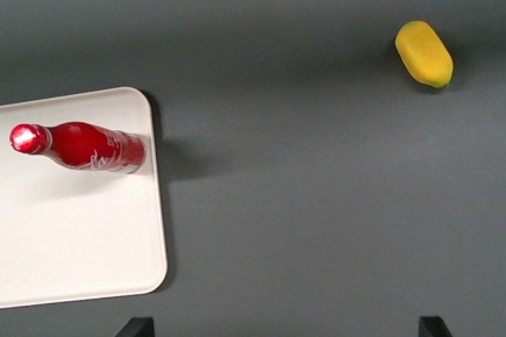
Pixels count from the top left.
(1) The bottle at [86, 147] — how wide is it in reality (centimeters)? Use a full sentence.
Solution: Side to side, the width of the bottle at [86, 147] is about 4.9 centimeters.
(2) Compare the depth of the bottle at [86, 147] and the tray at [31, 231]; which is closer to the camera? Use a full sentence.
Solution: Between the bottle at [86, 147] and the tray at [31, 231], the one more in the foreground is the bottle.
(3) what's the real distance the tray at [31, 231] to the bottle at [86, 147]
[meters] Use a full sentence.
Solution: Measured point to point, the tray at [31, 231] and the bottle at [86, 147] are 0.216 meters apart.
